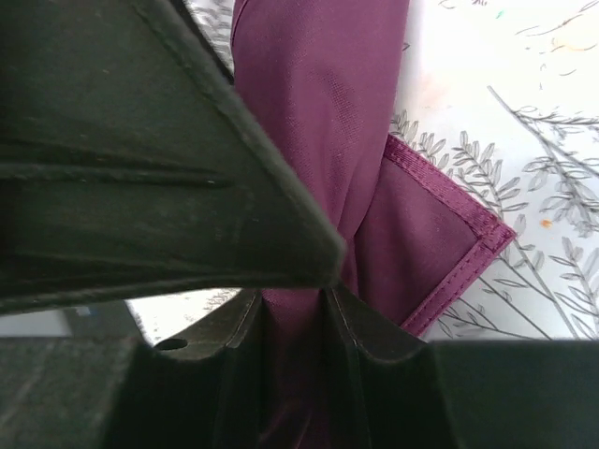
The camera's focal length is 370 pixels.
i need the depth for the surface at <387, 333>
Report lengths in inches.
3.2 inches

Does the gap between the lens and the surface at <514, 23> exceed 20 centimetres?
nope

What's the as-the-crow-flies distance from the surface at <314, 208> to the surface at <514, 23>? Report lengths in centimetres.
9.1 centimetres

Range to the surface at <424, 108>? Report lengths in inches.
5.1 inches

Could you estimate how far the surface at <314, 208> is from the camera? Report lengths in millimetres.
76 millimetres

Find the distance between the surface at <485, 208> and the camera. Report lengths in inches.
4.6 inches

